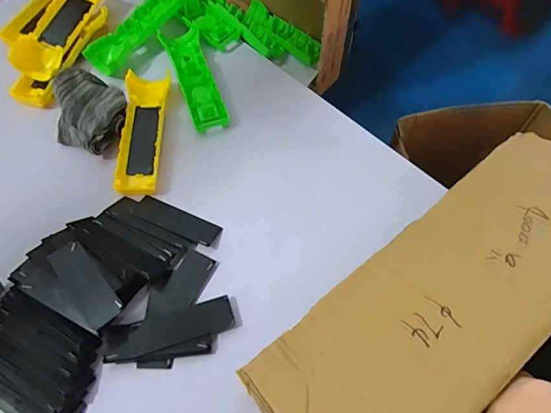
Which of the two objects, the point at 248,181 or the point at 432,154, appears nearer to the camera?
the point at 248,181

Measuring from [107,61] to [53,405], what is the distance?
39.6cm

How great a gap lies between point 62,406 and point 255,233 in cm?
23.0

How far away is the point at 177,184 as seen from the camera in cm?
48.9

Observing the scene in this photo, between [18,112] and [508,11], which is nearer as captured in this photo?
[18,112]

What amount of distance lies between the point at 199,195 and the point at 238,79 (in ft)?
0.56

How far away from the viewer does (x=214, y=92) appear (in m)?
0.53

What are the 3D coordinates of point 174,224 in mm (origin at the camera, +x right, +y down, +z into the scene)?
(-110, 20, 476)

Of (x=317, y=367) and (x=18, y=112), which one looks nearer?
(x=317, y=367)

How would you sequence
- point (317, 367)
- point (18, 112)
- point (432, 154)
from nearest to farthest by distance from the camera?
1. point (317, 367)
2. point (18, 112)
3. point (432, 154)

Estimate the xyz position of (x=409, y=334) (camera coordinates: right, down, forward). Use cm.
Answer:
(10.6, 10.1, 33.2)

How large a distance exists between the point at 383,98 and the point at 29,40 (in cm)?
118.9

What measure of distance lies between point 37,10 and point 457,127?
2.277ft

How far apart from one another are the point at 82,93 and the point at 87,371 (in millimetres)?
301

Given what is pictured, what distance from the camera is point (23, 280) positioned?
1.334 ft

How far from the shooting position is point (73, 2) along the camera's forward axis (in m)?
0.58

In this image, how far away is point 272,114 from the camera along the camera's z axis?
0.52 m

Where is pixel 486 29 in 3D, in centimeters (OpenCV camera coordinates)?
(80.7, -67.8, 160.5)

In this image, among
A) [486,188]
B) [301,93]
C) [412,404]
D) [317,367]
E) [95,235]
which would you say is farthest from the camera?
[301,93]

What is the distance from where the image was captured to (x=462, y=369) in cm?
30.0

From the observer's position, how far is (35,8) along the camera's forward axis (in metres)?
0.58

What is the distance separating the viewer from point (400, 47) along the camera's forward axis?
202.7 cm

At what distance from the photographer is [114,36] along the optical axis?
567 millimetres
